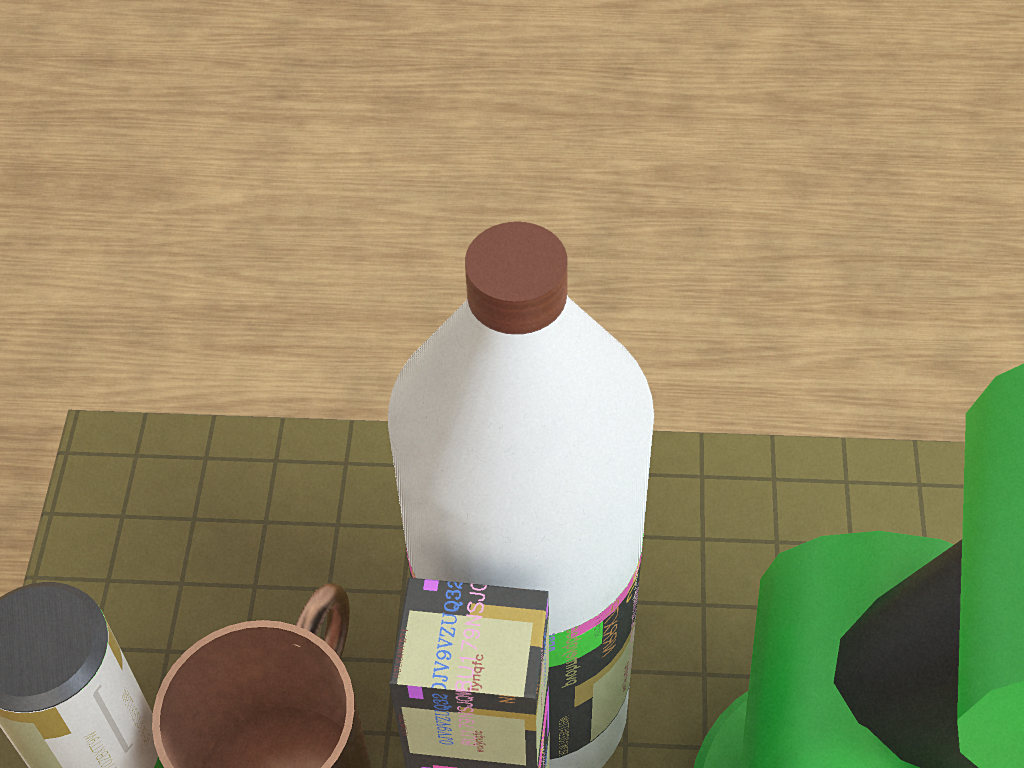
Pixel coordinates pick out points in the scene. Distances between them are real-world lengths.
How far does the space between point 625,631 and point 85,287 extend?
130.1 centimetres

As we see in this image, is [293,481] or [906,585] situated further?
[293,481]

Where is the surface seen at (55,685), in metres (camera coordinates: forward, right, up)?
(0.589, -0.166, -0.110)

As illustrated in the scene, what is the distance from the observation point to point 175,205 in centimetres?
186.2

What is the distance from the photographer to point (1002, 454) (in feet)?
1.572

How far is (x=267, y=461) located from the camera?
80.2 cm

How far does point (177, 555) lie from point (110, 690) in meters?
0.163

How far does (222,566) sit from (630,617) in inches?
9.36

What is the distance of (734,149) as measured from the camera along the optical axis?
189.4cm

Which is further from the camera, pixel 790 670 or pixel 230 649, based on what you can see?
pixel 230 649

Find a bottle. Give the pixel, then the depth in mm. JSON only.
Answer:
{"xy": [533, 471], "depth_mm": 501}

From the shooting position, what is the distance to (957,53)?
1.978 meters

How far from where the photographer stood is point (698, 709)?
2.368ft

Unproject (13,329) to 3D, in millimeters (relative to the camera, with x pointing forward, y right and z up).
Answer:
(1763, -544, 59)

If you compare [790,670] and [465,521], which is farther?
[790,670]

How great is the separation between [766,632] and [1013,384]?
5.98 inches

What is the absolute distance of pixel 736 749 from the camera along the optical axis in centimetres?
67.4

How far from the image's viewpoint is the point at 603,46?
1998 mm
